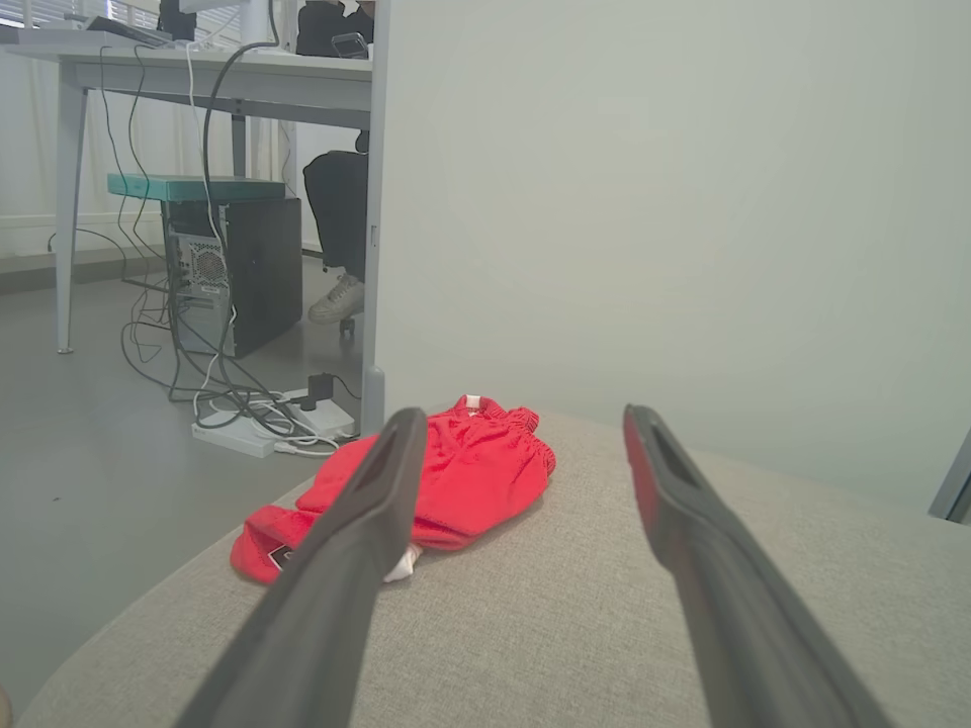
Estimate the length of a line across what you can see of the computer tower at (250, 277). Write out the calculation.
Actual span ~ 42.0 cm
Endpoints: (170, 281), (300, 276)
Span in the image = sqrt((300 - 170)**2 + (281 - 276)**2) = 130 px
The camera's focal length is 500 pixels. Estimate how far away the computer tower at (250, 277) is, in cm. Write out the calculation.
Depth = focal length * actual span / span in the image = 500 * 42.0 / 130 = 161.5 cm
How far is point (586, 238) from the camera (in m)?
0.796
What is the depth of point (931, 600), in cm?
34.2
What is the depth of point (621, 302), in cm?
80.7
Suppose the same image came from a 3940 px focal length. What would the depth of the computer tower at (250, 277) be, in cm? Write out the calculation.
Depth = focal length * actual span / span in the image = 3940 * 42.0 / 130 = 1272.9 cm
